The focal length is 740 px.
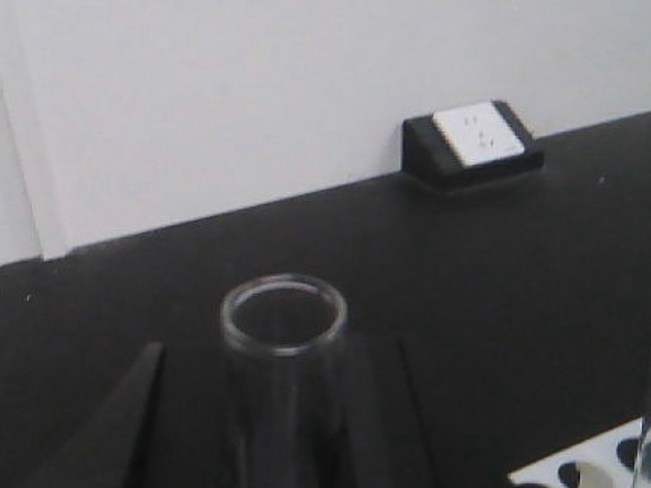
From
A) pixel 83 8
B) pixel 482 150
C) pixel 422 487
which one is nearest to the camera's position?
pixel 422 487

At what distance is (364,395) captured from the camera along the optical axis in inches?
3.88

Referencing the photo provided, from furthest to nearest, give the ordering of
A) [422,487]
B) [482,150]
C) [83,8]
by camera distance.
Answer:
[482,150]
[83,8]
[422,487]

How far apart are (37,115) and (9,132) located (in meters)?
0.030

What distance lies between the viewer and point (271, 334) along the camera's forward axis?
97mm

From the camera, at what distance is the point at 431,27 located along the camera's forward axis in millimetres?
874

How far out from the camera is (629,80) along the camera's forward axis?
105.7 centimetres

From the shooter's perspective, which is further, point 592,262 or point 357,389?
point 592,262

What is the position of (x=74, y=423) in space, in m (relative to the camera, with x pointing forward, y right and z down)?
(0.531, -0.178, 0.128)

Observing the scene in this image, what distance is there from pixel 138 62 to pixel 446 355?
0.410 metres

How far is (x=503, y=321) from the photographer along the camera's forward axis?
0.634m

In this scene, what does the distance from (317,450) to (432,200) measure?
765mm

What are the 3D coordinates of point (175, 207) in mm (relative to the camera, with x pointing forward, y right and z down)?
(812, -164, -40)

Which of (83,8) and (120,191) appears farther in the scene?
(120,191)

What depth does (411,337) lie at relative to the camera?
613mm

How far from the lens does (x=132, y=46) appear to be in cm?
71.9

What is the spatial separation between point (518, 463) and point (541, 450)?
0.020 m

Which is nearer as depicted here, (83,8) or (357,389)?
(357,389)

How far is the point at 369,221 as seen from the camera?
0.809m

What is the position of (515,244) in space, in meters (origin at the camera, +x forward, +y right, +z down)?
(0.752, 0.187, -0.001)

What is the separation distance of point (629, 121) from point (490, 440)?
0.692m

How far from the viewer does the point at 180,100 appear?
765 millimetres

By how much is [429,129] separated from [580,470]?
58.3cm
